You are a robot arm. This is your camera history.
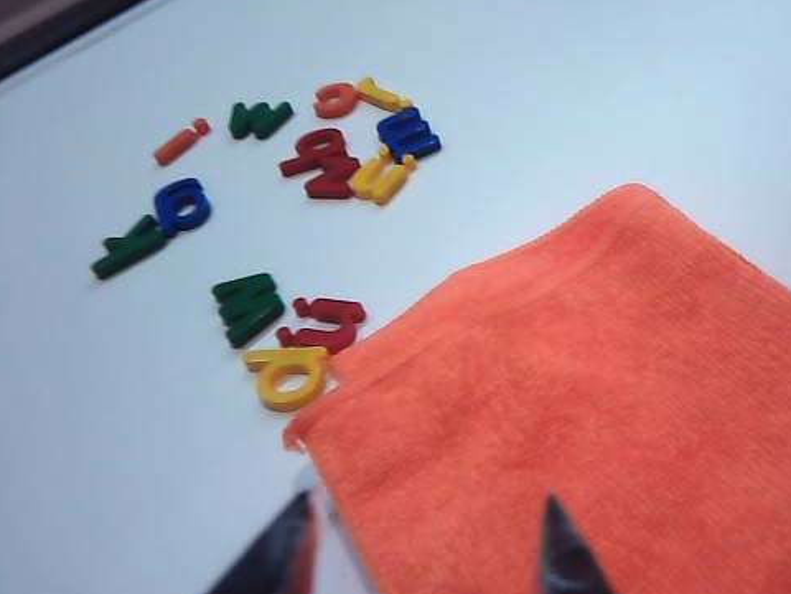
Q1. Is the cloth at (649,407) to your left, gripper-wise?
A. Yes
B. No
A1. B

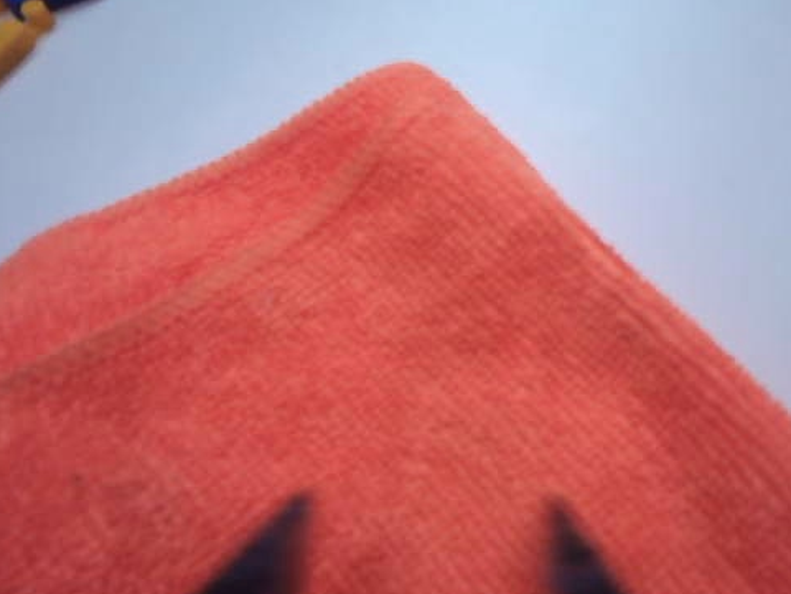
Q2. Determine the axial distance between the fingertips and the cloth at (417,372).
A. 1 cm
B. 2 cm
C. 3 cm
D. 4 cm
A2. D

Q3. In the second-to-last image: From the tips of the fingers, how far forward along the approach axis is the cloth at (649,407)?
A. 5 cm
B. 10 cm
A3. B

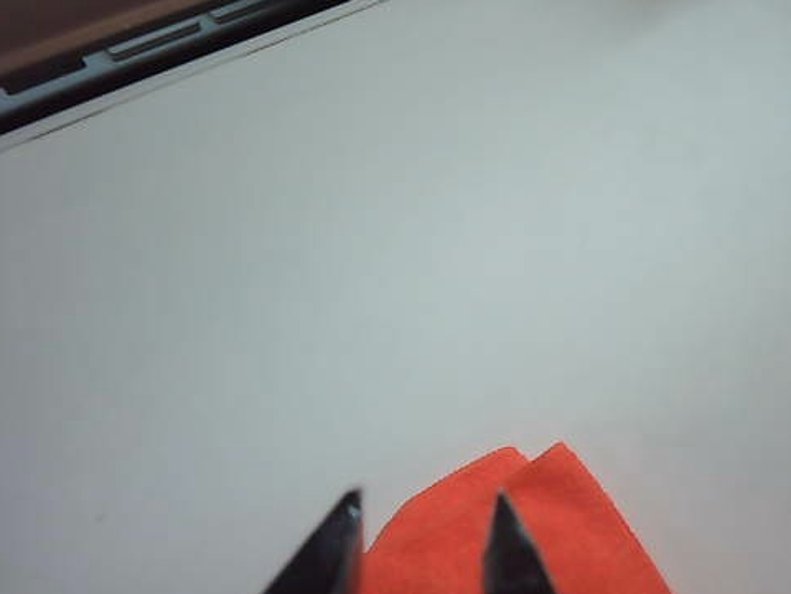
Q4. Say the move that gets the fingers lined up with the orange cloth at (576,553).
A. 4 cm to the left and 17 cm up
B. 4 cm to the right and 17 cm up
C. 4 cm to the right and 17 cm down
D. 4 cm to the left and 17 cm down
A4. C

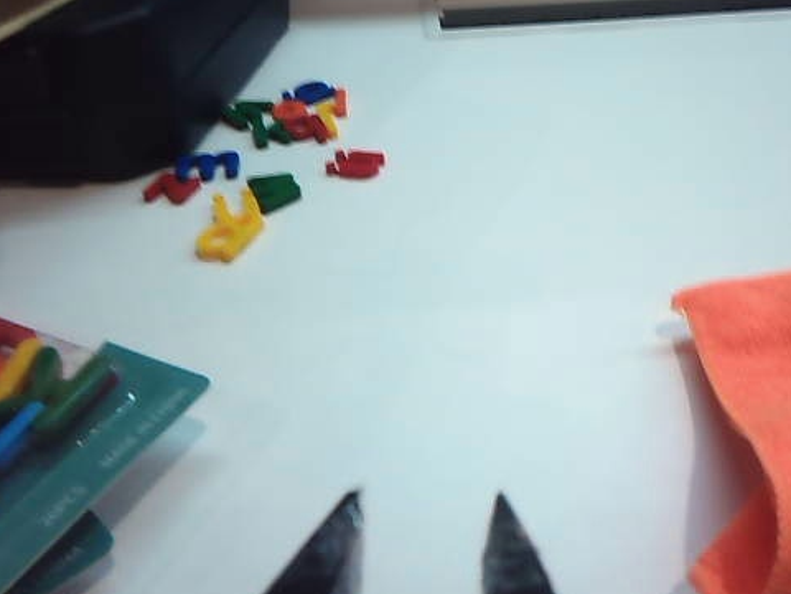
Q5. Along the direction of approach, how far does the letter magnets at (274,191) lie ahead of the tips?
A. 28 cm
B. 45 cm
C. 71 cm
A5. A

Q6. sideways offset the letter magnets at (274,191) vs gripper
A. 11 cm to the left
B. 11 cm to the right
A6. A

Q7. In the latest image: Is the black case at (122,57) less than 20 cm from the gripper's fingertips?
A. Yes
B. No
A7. B

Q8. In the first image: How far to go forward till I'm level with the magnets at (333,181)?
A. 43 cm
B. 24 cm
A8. B

